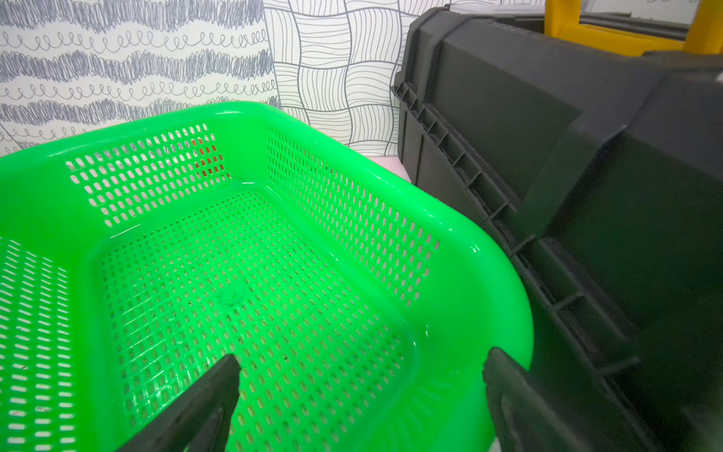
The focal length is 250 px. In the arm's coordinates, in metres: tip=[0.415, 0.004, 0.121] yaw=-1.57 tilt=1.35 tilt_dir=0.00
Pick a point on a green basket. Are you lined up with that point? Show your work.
Green basket: pixel (488, 274)
Going straight down, the gripper lands at: (357, 442)
Gap right in the image ≈ 0.069 m
Gap up in the image ≈ 0.047 m
Image right, in the arm's axes = (cos(yaw), sin(yaw)) = (cos(-1.57), sin(-1.57)) = (0.001, -1.000)
Image up, in the arm's axes = (-sin(yaw), cos(yaw)) = (1.000, 0.001)
Move = gap right × image right + gap up × image up = 0.069 × (0.001, -1.000) + 0.047 × (1.000, 0.001) = (0.047, -0.069) m
New position = tip + move = (0.415, 0.004) + (0.047, -0.069) = (0.462, -0.065) m
Distance to move = √(0.047² + (-0.069)²) = 0.083 m
Lined up (within 0.02 m)? 0.083 ≥ 0.02, so no
